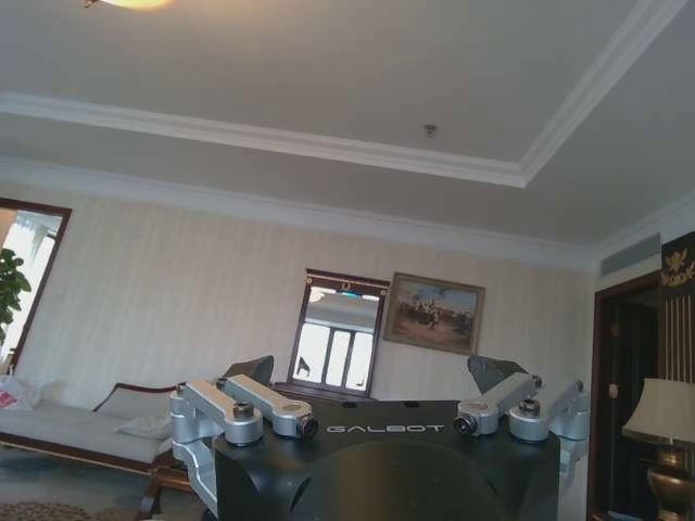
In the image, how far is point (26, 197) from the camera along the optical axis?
4.021m

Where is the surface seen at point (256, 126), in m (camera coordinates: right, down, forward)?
(-0.641, -0.968, 2.976)

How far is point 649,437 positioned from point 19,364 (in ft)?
15.152

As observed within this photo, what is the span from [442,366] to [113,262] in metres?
3.061

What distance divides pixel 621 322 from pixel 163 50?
12.575 ft

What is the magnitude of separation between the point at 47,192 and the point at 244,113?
250.0 centimetres

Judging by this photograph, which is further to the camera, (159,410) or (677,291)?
(159,410)

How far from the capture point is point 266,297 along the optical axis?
3.766 meters

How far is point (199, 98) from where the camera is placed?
2.751m

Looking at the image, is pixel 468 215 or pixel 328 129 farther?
pixel 468 215

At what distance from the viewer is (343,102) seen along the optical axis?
2557 millimetres

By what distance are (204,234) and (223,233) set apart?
6.68 inches

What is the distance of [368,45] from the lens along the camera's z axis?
207.2 centimetres

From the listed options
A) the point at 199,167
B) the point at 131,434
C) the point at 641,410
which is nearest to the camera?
the point at 641,410

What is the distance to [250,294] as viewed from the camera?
3.774 metres

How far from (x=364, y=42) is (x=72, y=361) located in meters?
3.480

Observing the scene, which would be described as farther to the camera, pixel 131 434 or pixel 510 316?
pixel 510 316

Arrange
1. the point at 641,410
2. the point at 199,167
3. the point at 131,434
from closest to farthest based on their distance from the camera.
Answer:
the point at 641,410 → the point at 131,434 → the point at 199,167

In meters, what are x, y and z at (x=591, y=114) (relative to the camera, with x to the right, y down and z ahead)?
(1.211, -0.755, 2.125)

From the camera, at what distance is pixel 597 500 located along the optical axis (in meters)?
3.195

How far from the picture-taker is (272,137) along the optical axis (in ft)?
9.896

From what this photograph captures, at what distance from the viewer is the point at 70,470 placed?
311.8cm

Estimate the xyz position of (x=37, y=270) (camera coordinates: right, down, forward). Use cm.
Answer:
(-288.8, 5.1, 393.9)
